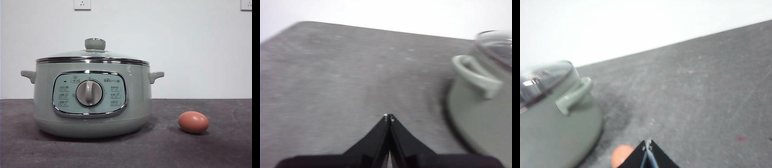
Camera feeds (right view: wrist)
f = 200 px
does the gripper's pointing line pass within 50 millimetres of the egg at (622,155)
No.
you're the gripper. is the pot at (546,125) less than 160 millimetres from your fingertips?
No.
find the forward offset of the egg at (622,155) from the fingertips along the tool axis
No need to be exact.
About 124 millimetres, forward only.
